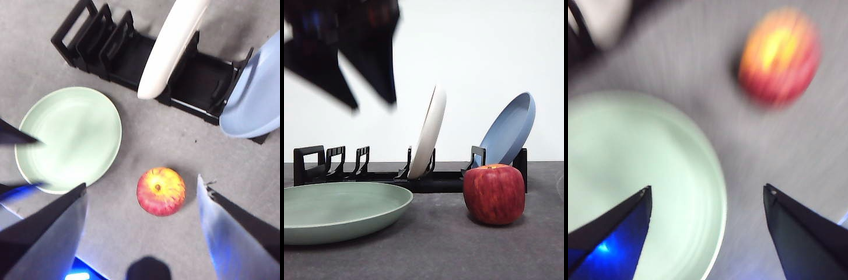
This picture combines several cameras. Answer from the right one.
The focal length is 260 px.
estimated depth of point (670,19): 0.298 metres
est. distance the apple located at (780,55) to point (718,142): 0.102 metres
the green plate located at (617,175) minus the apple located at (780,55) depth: 0.035 metres
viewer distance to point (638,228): 0.088 metres
